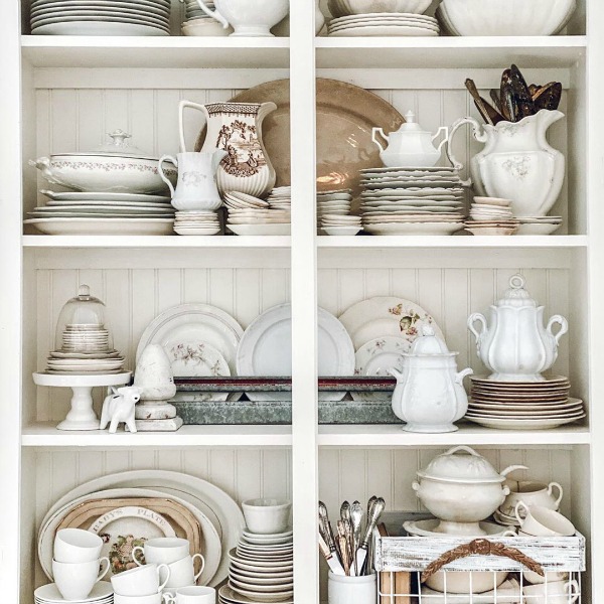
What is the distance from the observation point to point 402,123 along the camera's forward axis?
208 cm

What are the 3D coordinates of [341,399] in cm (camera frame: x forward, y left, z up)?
(200, -9, -21)

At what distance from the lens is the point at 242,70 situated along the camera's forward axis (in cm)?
211

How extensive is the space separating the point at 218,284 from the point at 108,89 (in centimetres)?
52

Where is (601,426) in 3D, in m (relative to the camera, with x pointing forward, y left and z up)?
(1.86, -0.62, -0.26)

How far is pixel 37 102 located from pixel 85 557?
1032mm

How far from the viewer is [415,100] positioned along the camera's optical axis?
7.00ft

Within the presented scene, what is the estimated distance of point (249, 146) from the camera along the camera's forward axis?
1.99m

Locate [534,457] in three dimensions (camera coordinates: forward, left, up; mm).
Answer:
(2137, -547, -366)

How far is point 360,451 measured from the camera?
2135 millimetres

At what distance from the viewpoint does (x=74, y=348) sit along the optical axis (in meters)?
1.93

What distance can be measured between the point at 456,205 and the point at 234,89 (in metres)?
0.60

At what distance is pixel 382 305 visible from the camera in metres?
2.12

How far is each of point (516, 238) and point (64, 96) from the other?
108 cm

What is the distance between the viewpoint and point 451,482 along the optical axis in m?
1.88

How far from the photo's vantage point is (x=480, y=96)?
213cm

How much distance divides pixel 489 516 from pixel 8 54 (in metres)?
1.45

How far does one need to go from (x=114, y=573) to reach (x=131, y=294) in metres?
0.64
